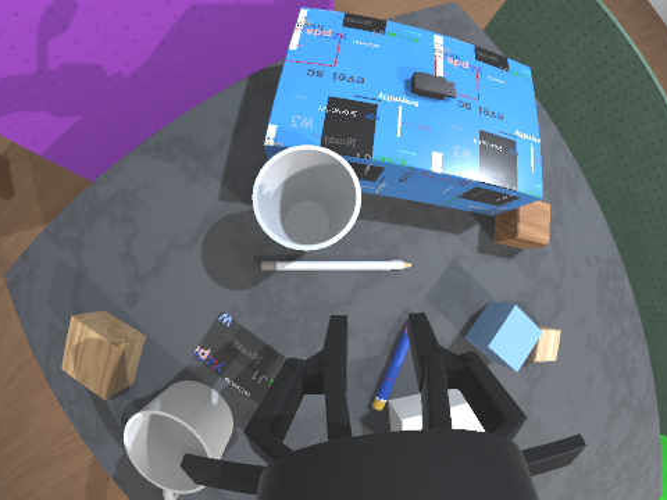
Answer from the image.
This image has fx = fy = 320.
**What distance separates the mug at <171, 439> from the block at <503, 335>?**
13.0 in.

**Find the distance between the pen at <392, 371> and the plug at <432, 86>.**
9.5 in.

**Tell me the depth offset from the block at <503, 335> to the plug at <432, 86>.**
-1.5 in.

